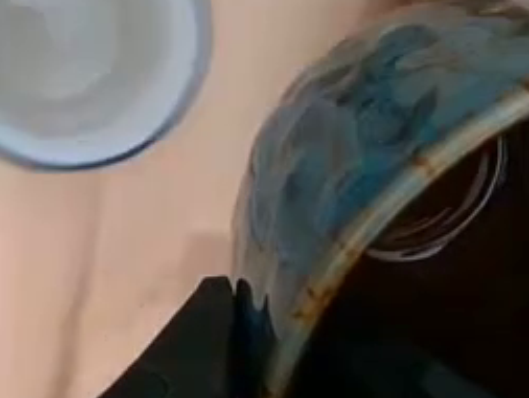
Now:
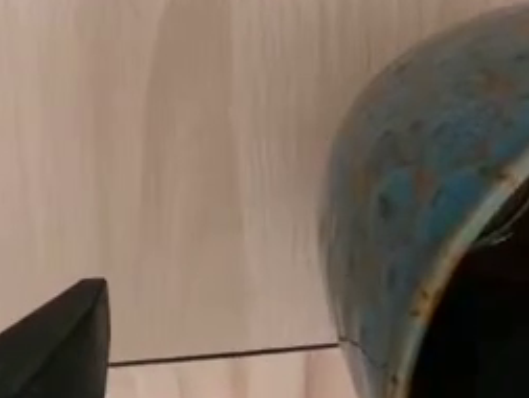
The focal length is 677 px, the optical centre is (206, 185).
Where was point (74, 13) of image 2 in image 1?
hidden
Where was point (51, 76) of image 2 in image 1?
hidden
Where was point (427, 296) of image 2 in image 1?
on the gripper
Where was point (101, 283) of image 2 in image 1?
on the gripper
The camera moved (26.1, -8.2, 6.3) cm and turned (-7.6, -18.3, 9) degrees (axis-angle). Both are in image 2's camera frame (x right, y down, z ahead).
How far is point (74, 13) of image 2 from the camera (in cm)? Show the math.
Match in image 1: hidden, so can't triangulate
Depth ≈ 18.8 cm
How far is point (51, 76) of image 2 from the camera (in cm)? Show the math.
Match in image 1: hidden, so can't triangulate
Depth ≈ 19.3 cm
